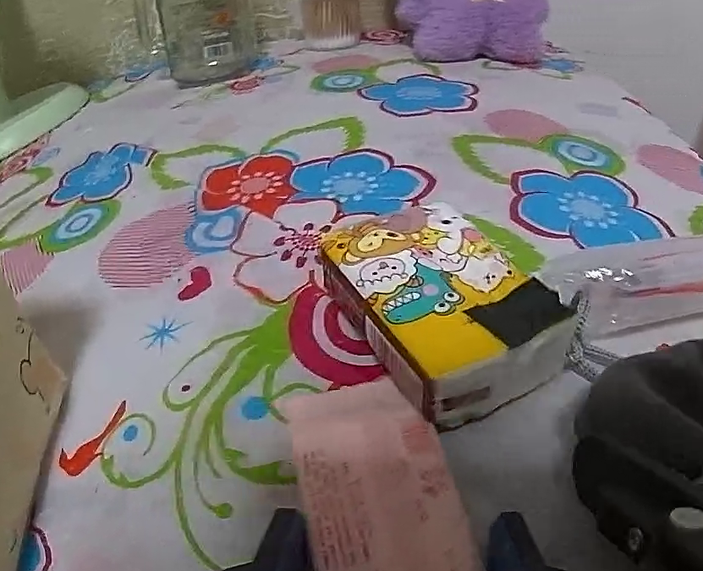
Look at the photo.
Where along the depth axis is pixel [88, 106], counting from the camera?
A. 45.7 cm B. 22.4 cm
A
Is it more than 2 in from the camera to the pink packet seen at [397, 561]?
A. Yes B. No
A
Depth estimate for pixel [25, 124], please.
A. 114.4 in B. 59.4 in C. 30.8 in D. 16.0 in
D
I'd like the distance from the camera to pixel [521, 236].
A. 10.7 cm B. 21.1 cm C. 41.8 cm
B
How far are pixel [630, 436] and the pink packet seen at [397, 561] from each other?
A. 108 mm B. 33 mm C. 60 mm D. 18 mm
C
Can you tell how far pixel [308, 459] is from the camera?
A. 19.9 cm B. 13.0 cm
B
